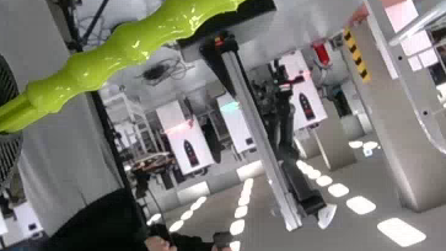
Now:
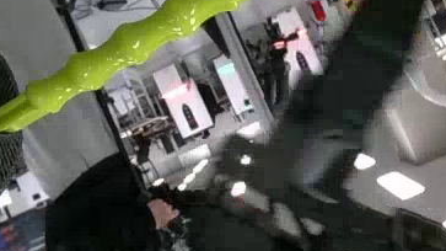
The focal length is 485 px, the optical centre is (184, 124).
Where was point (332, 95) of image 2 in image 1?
moved
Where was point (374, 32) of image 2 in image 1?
moved
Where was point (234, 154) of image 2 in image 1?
moved
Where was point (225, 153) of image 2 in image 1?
moved
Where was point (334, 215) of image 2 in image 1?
moved
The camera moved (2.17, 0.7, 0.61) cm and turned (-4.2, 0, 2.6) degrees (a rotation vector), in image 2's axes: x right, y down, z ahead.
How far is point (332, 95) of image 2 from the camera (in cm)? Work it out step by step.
In image 1: it moved, so can't triangulate
Depth by eye ≈ 26.7 cm
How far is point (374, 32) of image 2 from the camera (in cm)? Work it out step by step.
In image 1: it moved, so can't triangulate
Depth by eye ≈ 25.2 cm
